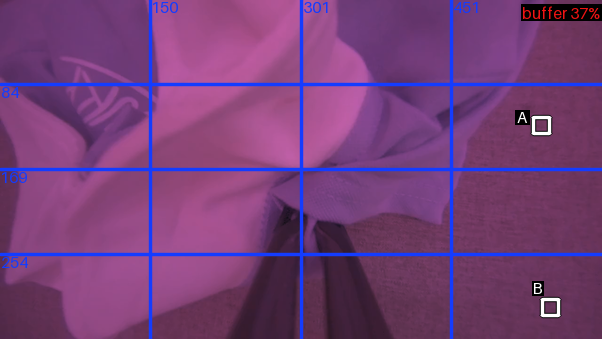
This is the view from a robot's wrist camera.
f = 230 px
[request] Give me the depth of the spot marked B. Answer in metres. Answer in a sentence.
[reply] Measured from the camera, the spot marked B is 0.099 m away.
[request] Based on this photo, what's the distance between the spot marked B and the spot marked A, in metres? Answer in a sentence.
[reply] The spot marked B and the spot marked A sit about 0.084 m from each other.
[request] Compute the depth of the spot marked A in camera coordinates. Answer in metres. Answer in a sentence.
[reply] The estimated depth of the spot marked A from the camera is 0.102 m.
